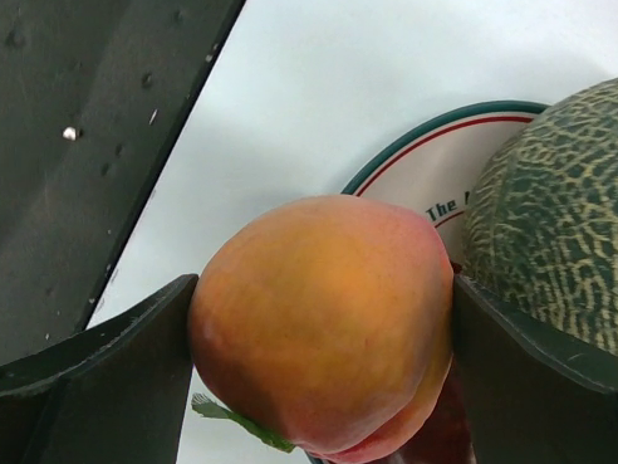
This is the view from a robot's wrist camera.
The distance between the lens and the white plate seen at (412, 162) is 0.196 m.
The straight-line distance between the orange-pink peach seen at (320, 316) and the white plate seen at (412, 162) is 0.115 m.
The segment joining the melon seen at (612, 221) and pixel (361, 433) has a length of 0.087 m.
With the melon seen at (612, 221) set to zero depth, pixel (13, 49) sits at 0.034 m.
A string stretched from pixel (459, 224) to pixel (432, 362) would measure 0.115 m.
